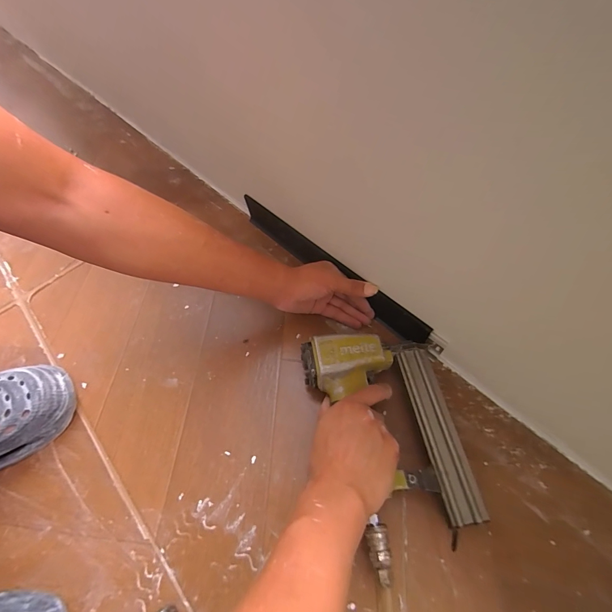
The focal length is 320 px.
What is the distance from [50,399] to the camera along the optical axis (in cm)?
41.1

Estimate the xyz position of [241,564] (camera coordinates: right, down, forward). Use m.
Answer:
(-0.071, 0.284, 0.348)

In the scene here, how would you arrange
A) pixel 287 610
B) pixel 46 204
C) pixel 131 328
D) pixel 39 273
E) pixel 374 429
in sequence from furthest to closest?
pixel 39 273 > pixel 131 328 > pixel 374 429 > pixel 46 204 > pixel 287 610

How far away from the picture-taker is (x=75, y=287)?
1.858 ft

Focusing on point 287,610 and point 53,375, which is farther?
point 53,375

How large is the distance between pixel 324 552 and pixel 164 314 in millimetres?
422

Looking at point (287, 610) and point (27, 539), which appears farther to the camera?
point (27, 539)

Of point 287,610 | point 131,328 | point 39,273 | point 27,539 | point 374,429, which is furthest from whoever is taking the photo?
point 39,273

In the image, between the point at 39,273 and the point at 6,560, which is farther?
the point at 39,273

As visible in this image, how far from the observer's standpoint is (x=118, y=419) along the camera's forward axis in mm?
439

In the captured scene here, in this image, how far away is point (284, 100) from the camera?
1.776 feet

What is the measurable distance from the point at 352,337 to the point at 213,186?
0.481 metres

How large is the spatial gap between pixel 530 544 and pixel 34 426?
0.595m

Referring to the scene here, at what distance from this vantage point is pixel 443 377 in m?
0.439

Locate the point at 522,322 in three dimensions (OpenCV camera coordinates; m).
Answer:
(0.404, 0.030, 0.593)

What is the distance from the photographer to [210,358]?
1.569 feet

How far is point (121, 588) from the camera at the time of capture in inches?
13.55

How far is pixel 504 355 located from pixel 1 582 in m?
0.822

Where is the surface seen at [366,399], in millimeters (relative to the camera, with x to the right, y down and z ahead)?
(69, 106, 362)

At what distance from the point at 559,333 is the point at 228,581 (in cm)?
64.2

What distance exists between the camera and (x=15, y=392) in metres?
0.408

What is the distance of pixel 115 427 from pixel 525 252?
2.216 ft

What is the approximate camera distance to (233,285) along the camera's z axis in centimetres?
39.9
